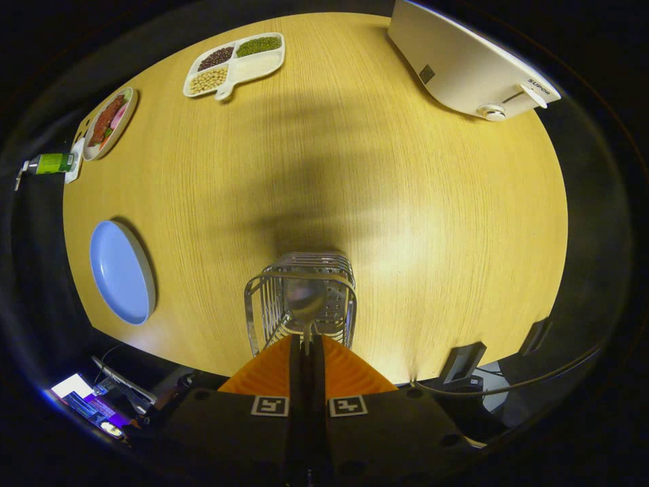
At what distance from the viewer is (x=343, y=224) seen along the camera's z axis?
0.718 feet

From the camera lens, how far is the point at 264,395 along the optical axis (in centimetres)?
6.8

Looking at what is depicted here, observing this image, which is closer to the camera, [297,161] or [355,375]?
[355,375]

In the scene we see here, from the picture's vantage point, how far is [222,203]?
0.23m

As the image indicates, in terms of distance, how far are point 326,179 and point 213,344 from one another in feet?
1.02

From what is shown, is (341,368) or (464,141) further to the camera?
(464,141)

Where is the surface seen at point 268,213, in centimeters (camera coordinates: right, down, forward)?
(-5.9, -3.7, 22.9)

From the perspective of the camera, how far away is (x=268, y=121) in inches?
8.18

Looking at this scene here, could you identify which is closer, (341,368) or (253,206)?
(341,368)

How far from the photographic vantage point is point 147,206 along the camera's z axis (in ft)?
0.82

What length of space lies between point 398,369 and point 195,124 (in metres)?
0.47

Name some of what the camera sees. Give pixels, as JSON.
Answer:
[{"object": "green bottle", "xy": [49, 164]}, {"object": "metal spoon", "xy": [305, 297]}, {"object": "blue plate", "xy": [119, 270]}, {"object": "white appliance", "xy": [466, 64]}, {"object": "wire cutlery holder", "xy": [277, 308]}]

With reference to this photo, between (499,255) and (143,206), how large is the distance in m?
0.48

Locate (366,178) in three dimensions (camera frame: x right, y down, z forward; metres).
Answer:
(0.042, -0.073, 0.206)

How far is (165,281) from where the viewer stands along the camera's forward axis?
0.27 metres

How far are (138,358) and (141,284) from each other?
4.404 feet

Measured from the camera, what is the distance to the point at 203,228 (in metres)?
0.24

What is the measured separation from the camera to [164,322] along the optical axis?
28.5 centimetres
